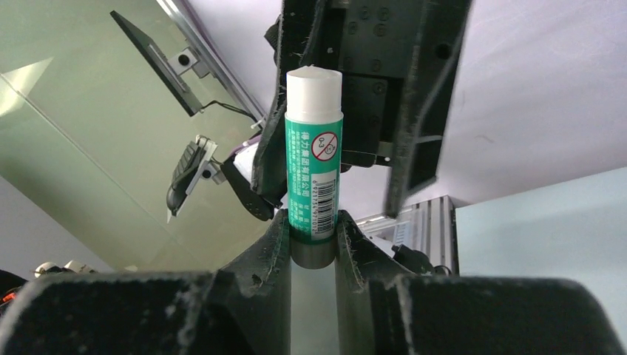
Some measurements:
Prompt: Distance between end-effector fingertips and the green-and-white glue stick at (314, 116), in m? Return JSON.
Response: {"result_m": 0.061}

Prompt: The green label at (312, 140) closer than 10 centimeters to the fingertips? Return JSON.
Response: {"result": true}

